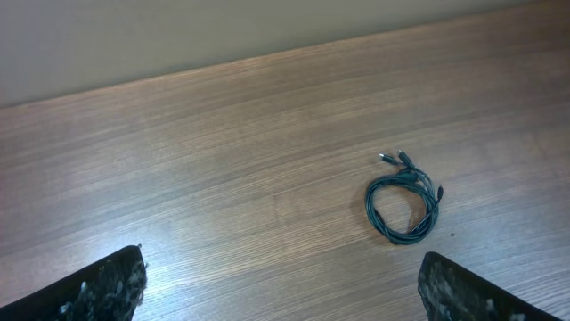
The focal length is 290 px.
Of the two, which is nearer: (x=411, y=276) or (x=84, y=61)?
(x=411, y=276)

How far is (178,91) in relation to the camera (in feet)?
1.75

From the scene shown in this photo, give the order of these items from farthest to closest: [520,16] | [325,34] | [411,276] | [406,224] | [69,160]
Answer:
[520,16]
[325,34]
[69,160]
[406,224]
[411,276]

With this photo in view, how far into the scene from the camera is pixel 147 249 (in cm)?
43.0

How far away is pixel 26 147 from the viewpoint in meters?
0.49

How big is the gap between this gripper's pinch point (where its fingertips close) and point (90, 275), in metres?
0.05

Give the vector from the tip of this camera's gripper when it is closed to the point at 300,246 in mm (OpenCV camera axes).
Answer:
(24, 95, 340)

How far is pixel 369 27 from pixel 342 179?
0.34m

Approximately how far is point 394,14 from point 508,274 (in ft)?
1.66

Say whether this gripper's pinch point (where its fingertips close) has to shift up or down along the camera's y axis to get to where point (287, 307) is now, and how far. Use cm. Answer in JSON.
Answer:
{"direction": "down", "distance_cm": 17.1}

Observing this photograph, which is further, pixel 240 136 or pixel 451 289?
pixel 240 136

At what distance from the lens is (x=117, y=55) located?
0.49 metres

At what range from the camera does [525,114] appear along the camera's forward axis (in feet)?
1.74

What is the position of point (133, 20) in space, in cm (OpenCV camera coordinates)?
(-23.6, -21.9, 44.3)

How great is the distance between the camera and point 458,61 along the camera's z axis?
0.57 metres

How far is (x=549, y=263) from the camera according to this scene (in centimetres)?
43.2

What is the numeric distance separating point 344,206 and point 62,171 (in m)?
0.47

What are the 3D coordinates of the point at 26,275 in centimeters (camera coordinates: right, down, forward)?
(-37.4, 16.4, 41.3)

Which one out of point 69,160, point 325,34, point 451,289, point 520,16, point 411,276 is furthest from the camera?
point 520,16

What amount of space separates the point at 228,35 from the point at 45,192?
1.313 ft

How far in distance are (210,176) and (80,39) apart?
29.4cm

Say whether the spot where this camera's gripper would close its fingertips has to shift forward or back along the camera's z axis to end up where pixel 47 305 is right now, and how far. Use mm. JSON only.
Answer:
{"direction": "back", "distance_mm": 37}

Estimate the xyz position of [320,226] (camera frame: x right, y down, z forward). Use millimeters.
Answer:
(54, 101, 447)

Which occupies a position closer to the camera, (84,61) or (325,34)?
(84,61)

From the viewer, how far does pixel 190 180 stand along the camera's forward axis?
0.47m

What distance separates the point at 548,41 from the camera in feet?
1.96

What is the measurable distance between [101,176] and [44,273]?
155 millimetres
